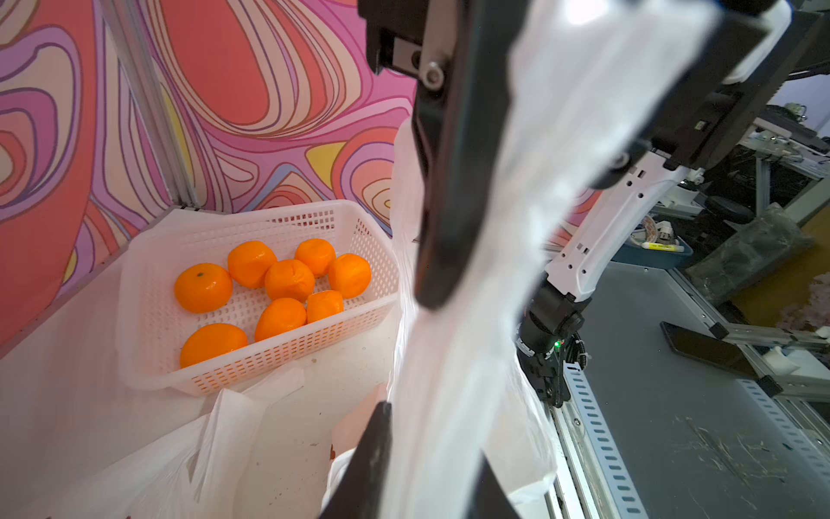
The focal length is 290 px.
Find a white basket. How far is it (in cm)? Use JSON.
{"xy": [154, 327], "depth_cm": 35.8}
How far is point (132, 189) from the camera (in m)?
0.577
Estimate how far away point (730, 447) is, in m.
0.449
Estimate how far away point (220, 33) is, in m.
0.517
